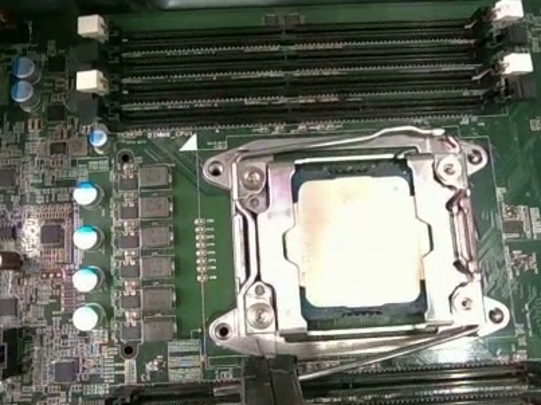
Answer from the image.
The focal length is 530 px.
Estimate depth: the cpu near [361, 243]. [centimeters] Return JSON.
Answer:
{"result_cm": 18.4}
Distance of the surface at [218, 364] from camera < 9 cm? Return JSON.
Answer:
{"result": false}
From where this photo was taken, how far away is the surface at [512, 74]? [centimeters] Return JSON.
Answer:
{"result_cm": 18.9}
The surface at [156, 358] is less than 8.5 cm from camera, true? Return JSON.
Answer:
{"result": false}
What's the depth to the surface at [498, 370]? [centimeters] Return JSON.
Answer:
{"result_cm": 18.7}
